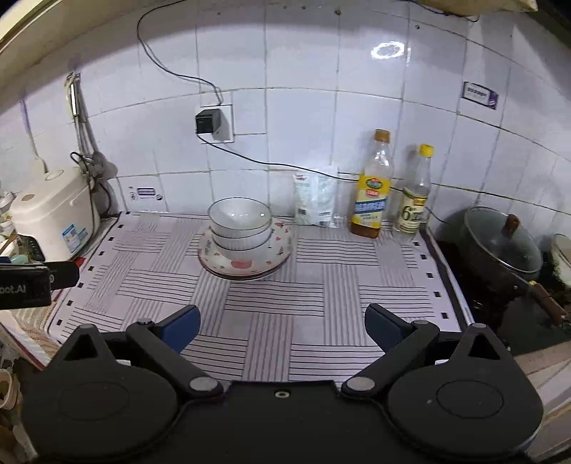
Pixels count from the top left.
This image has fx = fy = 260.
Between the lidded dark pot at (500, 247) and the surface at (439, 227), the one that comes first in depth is the lidded dark pot at (500, 247).
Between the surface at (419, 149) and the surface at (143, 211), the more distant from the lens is the surface at (143, 211).
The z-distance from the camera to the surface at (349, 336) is 41 cm.
